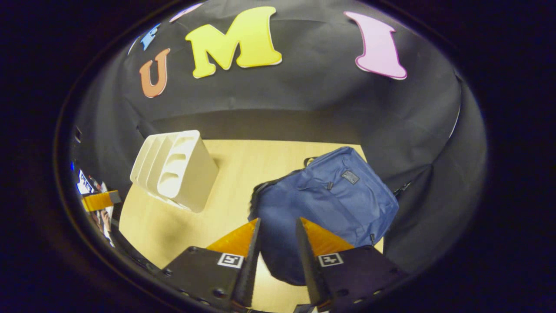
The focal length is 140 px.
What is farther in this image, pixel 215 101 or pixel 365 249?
pixel 215 101

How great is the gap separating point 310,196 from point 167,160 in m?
0.450

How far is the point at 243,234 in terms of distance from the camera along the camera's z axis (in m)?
0.106

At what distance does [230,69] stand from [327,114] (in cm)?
38.0

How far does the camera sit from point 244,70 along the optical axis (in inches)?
14.07

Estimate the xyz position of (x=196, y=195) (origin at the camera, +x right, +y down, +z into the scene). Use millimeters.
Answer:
(-242, 91, 386)

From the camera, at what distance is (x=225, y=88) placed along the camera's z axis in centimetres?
41.9

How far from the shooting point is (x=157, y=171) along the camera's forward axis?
0.385 metres

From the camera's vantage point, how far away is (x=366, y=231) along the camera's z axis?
0.269m

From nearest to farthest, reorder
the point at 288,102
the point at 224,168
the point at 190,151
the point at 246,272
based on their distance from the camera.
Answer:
the point at 246,272 → the point at 190,151 → the point at 288,102 → the point at 224,168

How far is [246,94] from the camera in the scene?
0.430 meters

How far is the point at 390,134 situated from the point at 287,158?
43.7 cm

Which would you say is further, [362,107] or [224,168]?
[224,168]

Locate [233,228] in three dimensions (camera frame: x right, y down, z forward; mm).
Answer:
(-125, 196, 378)

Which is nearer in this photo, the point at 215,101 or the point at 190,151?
the point at 190,151

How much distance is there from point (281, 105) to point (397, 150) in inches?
21.02

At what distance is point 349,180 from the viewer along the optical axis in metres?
0.367

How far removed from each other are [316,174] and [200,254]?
1.246 ft

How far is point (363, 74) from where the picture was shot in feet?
0.910

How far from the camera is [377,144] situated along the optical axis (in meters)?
0.467

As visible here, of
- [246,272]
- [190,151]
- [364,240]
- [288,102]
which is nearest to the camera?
[246,272]

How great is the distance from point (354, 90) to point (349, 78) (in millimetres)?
50

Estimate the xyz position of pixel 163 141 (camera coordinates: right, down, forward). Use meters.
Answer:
(-0.423, -0.121, 0.410)
